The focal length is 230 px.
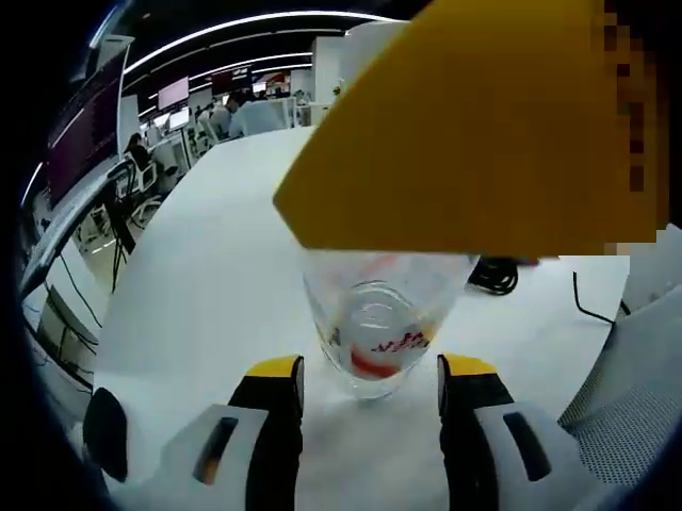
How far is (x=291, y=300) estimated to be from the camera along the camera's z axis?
0.195 m

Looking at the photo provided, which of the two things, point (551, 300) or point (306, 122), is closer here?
point (551, 300)

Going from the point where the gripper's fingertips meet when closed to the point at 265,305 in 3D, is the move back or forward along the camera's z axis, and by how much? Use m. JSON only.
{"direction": "forward", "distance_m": 0.066}

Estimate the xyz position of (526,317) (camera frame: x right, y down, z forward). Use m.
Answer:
(0.171, 0.057, 0.185)

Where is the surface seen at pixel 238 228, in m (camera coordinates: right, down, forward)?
(-0.173, -0.048, 0.276)

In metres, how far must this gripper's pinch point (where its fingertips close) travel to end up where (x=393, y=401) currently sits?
0.053

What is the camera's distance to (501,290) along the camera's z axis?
0.680ft

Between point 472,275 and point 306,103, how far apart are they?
3.309 m

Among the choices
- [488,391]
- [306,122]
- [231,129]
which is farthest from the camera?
[306,122]

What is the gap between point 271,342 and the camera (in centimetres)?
16.3

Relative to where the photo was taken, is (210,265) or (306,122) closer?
(210,265)

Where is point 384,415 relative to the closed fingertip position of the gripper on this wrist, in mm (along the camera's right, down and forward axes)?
(17, 53, 3)

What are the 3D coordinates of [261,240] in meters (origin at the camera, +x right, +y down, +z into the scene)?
(-0.125, -0.028, 0.258)

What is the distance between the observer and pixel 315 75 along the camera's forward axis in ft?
11.528

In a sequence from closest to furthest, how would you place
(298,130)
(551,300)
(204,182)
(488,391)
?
(488,391), (551,300), (204,182), (298,130)

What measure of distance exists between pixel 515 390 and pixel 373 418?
4.66 inches

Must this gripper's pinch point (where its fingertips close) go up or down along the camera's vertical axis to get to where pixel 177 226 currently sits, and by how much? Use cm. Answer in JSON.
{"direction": "up", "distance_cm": 11.3}

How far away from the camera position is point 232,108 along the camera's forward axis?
66.41 inches

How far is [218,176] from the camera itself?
44.1cm

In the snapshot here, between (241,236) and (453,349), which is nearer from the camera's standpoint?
(453,349)

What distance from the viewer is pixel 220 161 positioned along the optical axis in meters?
0.540

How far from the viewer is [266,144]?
64.3 cm

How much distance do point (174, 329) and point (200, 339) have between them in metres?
0.040

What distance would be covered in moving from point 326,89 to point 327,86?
0.272ft

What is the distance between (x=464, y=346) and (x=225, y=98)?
9.696 ft

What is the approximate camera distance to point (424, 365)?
0.155 metres

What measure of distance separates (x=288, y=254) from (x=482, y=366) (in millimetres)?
214
